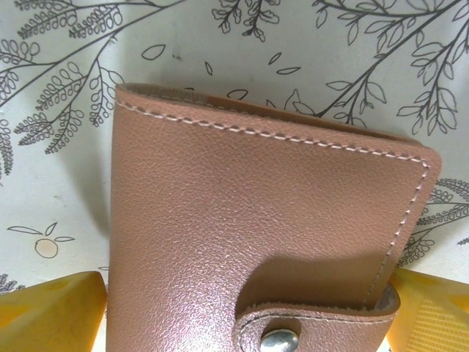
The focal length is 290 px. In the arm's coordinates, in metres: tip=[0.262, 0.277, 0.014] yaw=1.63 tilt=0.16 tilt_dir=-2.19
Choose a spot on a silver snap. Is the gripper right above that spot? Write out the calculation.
Silver snap: pixel (282, 340)
Where the gripper would land: (240, 284)
Error right in the picture ≈ 0.012 m
Error up in the picture ≈ 0.005 m, ignoring height (the point only appears below the landing spot because of the viewpoint)
Picture right, in the arm's axes = (cos(yaw), sin(yaw)) = (cos(1.63), sin(1.63)) = (-0.059, 0.998)
Picture up, in the arm's axes = (-sin(yaw), cos(yaw)) = (-0.998, -0.059)
Move = error right * picture right + error up * picture up = 0.012 * (-0.059, 0.998) + 0.005 * (-0.998, -0.059) = (-0.006, 0.012) m
Target = tip + move = (0.262, 0.277) + (-0.006, 0.012) = (0.256, 0.289) m
Length of the move = sqrt((-0.006)^2 + 0.012^2) = 0.013 m
Lined up (within 0.02 m)? 0.013 < 0.02, so yes
